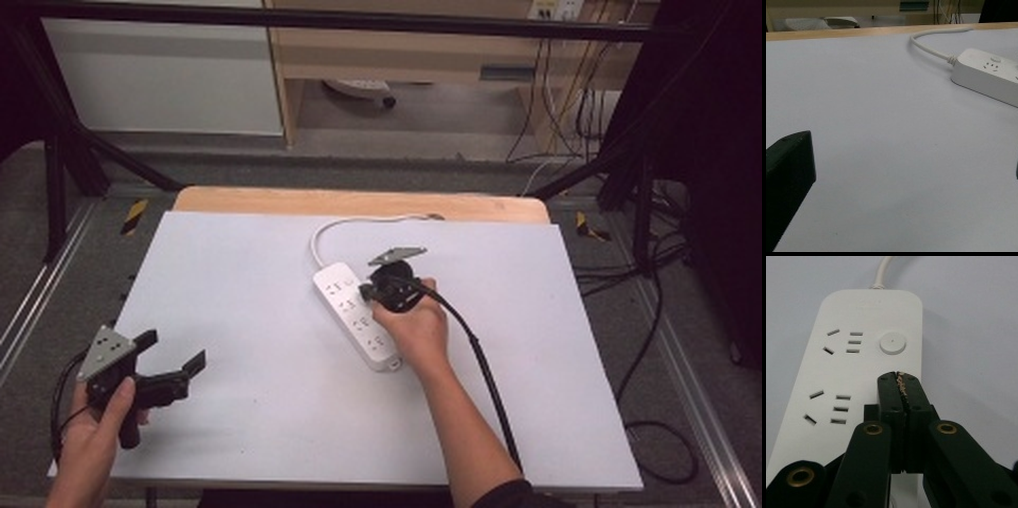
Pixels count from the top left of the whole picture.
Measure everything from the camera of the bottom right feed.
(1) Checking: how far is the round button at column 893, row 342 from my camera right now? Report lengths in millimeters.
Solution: 129 millimeters
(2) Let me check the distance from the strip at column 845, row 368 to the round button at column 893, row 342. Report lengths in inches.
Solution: 1.2 inches
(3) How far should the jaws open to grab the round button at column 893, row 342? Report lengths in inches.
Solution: 0.6 inches
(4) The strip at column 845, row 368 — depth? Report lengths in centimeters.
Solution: 12.5 centimeters
